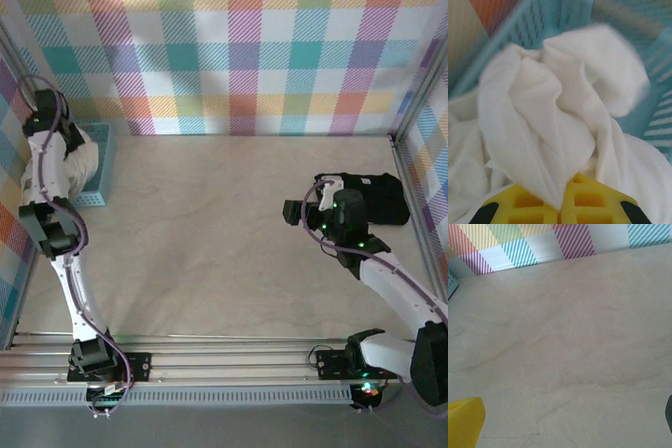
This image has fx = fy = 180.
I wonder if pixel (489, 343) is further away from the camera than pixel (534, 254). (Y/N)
N
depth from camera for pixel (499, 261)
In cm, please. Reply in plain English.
The depth is 59 cm.
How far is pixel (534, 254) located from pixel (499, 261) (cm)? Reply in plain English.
13 cm or so.
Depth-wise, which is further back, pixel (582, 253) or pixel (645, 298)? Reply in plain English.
That's pixel (582, 253).
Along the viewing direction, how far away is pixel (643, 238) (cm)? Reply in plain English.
Pixel (643, 238) sits about 41 cm away.
